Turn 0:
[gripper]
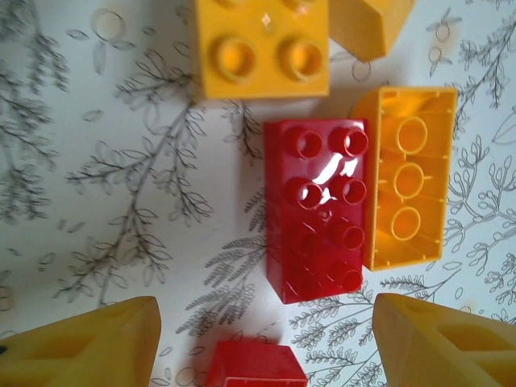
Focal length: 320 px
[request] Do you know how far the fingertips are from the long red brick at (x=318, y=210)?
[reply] 36 mm, roughly.
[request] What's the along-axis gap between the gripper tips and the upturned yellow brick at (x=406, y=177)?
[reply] 35 mm from the fingertips.
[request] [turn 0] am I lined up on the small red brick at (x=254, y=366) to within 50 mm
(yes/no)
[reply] Yes
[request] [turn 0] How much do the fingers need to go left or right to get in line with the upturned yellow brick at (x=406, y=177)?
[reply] Best guess: 51 mm to the right.
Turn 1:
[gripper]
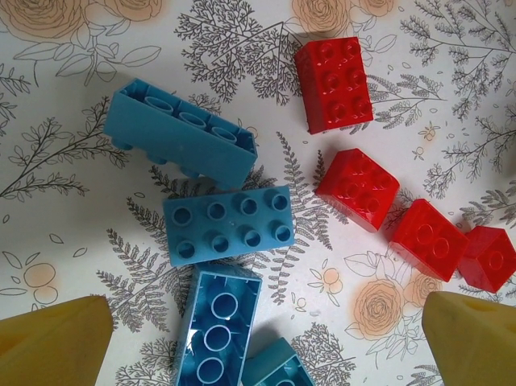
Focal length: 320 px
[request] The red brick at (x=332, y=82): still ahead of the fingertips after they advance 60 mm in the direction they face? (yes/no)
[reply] Yes
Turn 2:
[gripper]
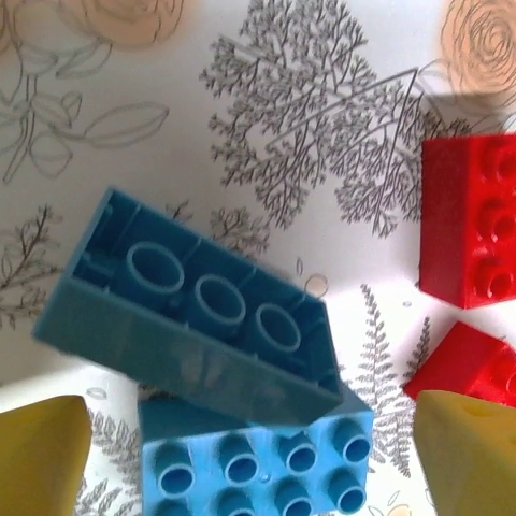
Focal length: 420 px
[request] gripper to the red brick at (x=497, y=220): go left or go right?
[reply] For the red brick at (x=497, y=220), it's right.
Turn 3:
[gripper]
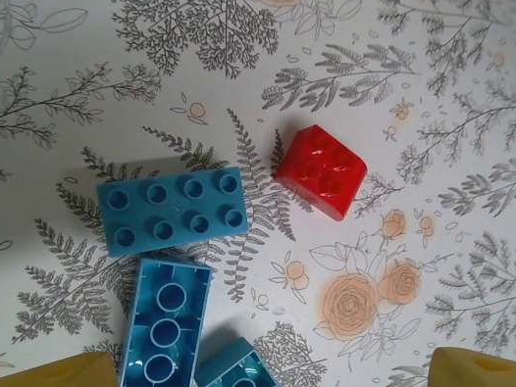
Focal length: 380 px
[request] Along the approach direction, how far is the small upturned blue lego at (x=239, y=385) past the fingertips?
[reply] Roughly 66 mm ahead of the tips.
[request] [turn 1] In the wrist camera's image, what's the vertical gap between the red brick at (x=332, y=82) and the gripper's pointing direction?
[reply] About 52 mm up.
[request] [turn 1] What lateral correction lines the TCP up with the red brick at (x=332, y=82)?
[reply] Probably 37 mm to the right.
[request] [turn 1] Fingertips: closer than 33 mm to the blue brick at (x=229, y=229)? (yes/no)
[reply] No
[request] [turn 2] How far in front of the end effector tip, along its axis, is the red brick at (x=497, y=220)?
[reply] About 36 mm along the axis.
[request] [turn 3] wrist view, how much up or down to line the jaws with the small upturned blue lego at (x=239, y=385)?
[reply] Nudge it 81 mm down.
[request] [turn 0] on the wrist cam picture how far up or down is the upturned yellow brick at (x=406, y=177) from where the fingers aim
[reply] That's 28 mm up, gripper frame.
